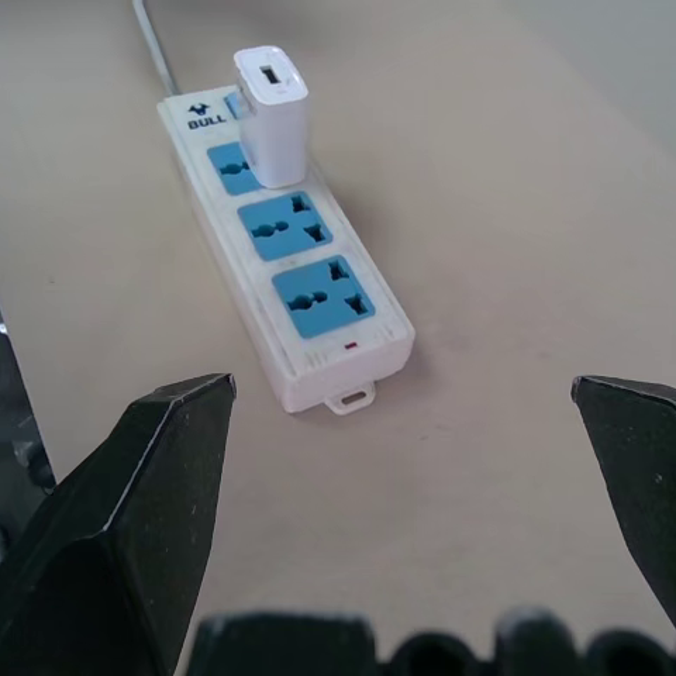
Lengthwise, the white charger comes in at around 5.7cm.
From the viewpoint of this photo, the white charger is 21.8cm away.
